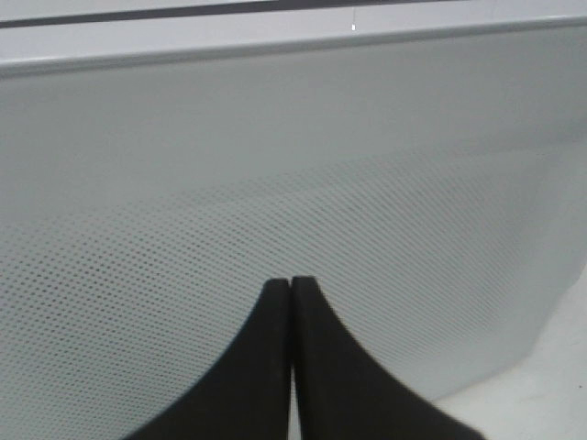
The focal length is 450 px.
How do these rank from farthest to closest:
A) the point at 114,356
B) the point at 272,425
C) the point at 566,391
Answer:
the point at 566,391 > the point at 114,356 > the point at 272,425

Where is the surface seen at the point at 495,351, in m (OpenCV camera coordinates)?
(0.142, 0.106, 0.318)

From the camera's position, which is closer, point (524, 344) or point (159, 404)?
point (159, 404)

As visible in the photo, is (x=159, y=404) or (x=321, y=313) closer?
(x=321, y=313)

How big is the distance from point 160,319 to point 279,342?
117 mm

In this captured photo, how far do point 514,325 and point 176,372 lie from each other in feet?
0.777

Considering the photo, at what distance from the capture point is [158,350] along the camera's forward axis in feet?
0.637

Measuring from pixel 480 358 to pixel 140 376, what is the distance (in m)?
0.230

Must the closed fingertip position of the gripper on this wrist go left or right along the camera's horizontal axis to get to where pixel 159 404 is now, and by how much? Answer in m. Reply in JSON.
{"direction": "left", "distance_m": 0.060}

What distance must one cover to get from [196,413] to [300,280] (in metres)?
0.055

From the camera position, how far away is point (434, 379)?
0.991 ft

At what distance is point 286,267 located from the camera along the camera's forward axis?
206mm

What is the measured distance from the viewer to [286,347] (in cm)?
9.1

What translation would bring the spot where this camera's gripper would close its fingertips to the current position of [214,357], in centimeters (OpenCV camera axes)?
(-3.6, 4.0, 8.8)

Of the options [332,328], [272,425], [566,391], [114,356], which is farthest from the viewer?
[566,391]

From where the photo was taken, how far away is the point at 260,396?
6.9cm

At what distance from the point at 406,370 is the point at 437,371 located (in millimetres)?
27

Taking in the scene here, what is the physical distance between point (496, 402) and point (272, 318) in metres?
0.280

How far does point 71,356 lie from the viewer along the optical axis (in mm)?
178

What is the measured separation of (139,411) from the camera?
20.4cm

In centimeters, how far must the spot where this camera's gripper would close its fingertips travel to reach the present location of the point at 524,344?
27.7

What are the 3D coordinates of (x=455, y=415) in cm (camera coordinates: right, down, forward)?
(10.7, 14.2, 30.0)

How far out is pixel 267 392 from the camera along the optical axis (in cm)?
7.0

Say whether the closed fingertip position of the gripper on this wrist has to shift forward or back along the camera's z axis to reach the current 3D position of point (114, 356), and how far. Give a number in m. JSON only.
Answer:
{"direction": "forward", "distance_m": 0.066}

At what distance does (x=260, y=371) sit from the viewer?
0.076m

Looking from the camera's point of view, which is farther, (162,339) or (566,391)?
(566,391)

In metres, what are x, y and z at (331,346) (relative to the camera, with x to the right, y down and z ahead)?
(0.007, 0.027, 0.084)
